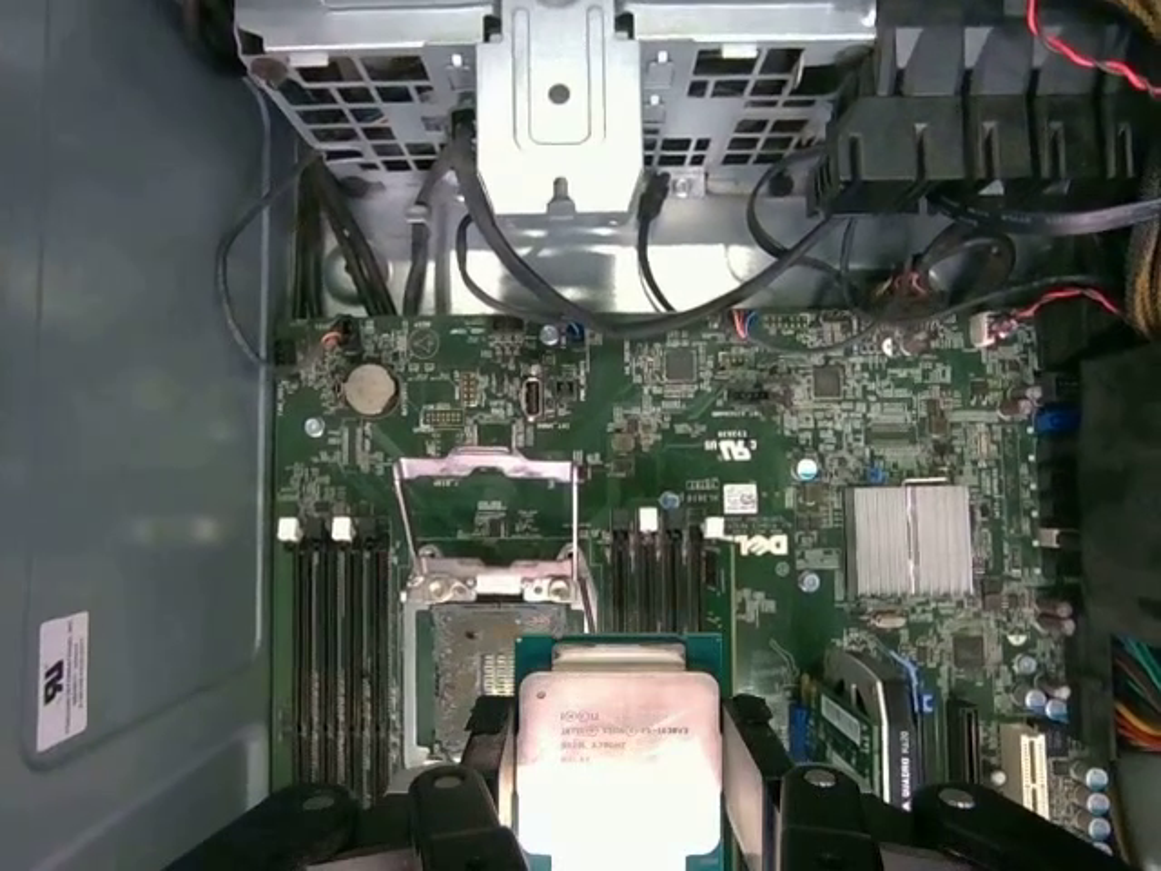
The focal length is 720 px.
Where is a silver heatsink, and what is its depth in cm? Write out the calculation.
Pixel: (909, 534)
Edges: (849, 540), (971, 540)
Apparent size = 971 − 849 = 122 px
True size ≈ 4.7 cm
Depth = focal length × true size / apparent size = 720 × 4.7 / 122 = 27.7 cm
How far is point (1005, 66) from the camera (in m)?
0.214
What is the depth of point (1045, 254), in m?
0.289
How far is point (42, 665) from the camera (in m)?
0.168
